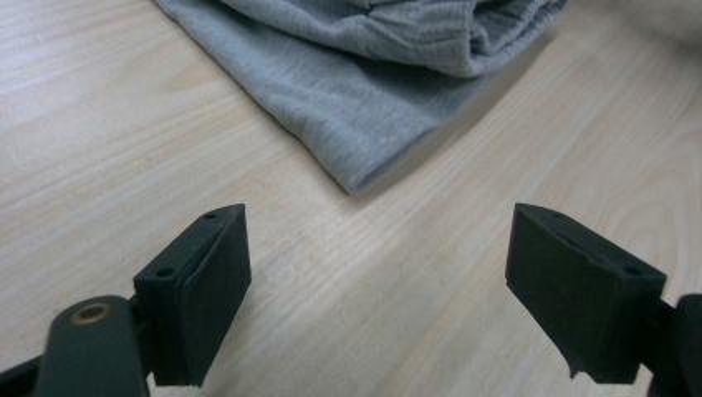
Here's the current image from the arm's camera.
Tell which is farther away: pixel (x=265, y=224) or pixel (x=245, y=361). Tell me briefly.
Pixel (x=265, y=224), it's more distant.
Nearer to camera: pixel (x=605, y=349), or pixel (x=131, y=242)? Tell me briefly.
It's pixel (x=605, y=349).
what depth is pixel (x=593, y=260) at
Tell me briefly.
Maybe 6.8cm.
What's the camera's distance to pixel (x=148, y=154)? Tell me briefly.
It's 13.1cm away.
